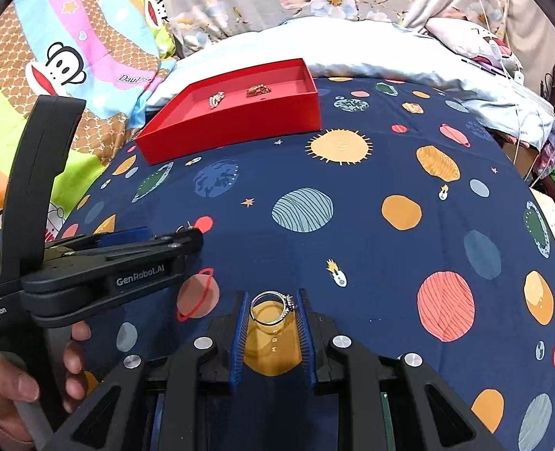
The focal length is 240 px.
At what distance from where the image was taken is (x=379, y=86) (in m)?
0.344

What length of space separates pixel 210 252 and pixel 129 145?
0.383m

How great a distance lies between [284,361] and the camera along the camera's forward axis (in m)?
0.120

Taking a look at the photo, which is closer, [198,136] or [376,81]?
[198,136]

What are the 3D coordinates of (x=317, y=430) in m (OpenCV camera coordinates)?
(0.022, 0.109, 0.089)

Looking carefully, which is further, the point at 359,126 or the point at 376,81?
the point at 376,81

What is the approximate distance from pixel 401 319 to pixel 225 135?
25.8 cm

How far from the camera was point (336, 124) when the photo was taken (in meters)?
0.266

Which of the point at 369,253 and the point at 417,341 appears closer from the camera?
the point at 417,341

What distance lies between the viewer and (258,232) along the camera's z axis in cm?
18.4

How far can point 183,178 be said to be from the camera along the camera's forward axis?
253 mm

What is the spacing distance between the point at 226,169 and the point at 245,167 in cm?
2.0

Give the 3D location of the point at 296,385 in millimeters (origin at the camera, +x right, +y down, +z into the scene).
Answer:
(11, 88, 109)

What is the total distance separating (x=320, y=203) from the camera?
0.190 meters

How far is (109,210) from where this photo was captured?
0.257 meters

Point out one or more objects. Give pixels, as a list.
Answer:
- silver ring [271, 308]

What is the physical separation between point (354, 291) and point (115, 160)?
1.512ft

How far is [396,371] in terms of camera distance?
0.063 meters
